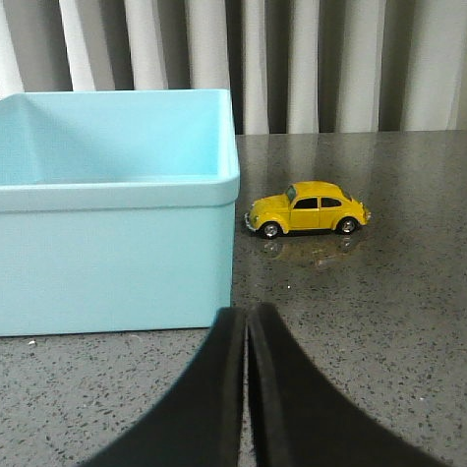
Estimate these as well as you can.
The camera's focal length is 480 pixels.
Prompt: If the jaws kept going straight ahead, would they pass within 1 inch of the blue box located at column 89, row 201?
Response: no

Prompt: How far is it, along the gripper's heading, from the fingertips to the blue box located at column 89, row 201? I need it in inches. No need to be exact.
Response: roughly 6 inches

